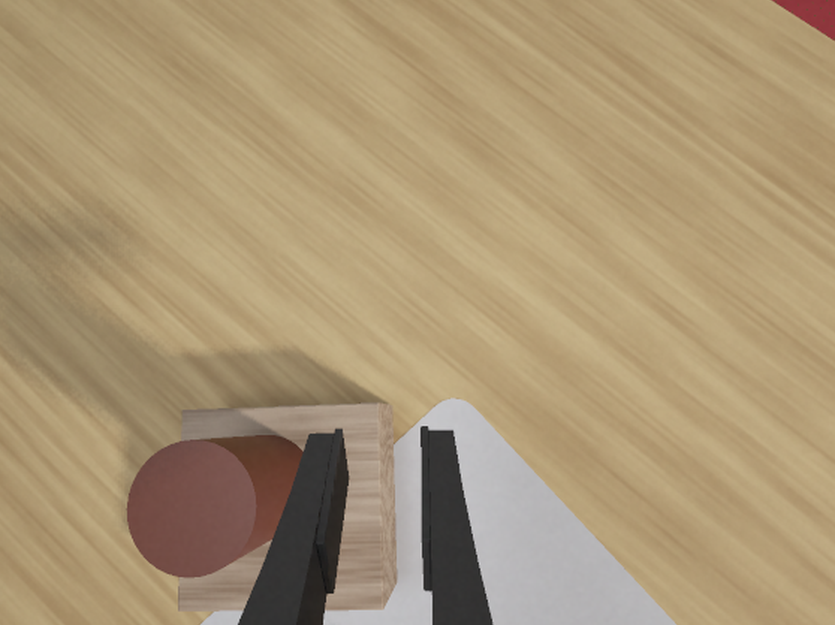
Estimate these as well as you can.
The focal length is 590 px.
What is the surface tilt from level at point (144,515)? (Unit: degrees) 0
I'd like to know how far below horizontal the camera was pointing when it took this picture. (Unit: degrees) 78
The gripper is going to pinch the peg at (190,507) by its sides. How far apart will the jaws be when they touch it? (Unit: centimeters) 3.5
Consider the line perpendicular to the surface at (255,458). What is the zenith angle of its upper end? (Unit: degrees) 90
